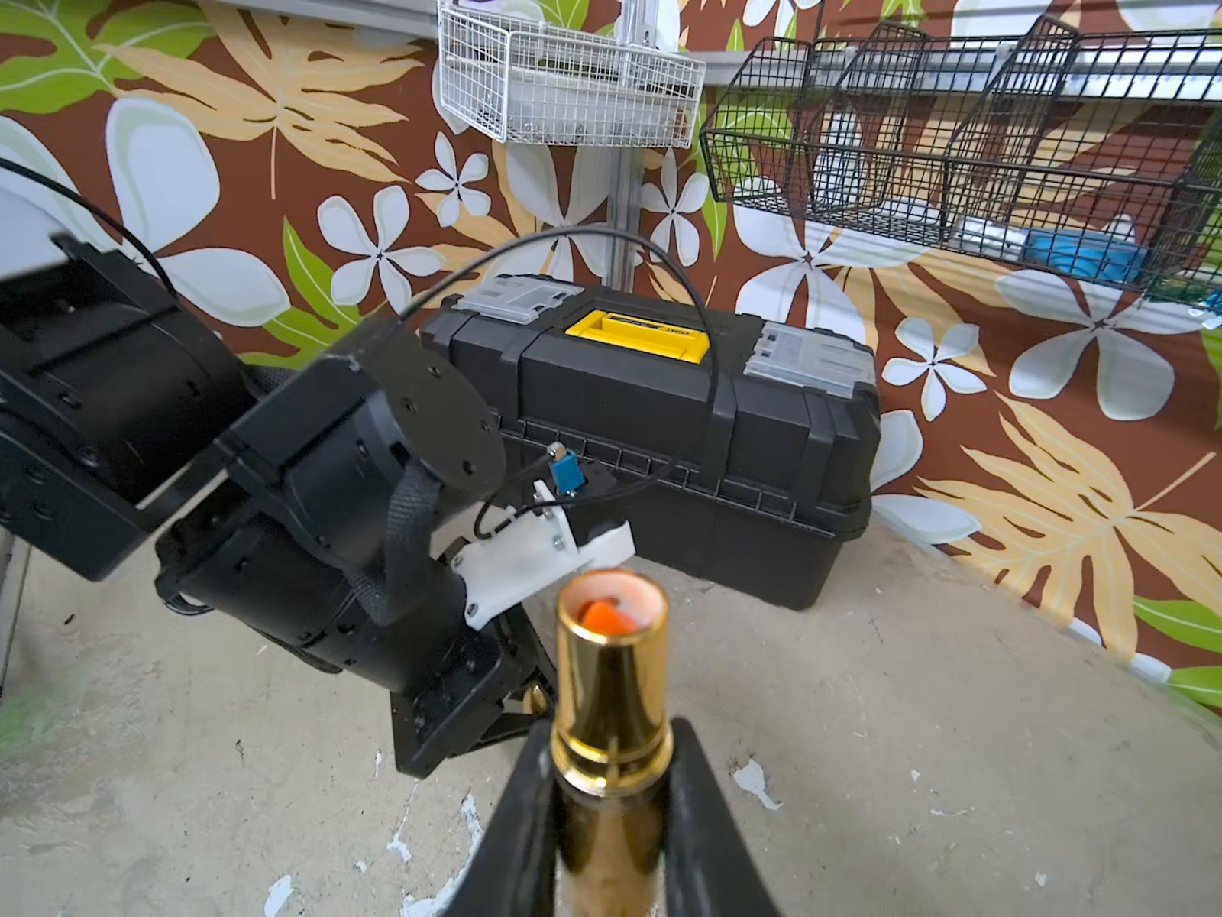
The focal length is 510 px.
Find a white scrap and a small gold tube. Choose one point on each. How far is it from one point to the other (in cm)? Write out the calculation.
White scrap: at (752, 775), depth ≈ 33.5 cm
Small gold tube: at (609, 733), depth ≈ 7.3 cm
Difference across the image ≈ 18.3 cm
Depth difference = 33.5 − 7.3 = 26.2 cm
Distance = √(difference across the image² + depth difference²) = √(18.3² + 26.2²) = 32.0 cm
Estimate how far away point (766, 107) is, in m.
0.581
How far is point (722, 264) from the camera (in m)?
0.702
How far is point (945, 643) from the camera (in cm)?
43.5
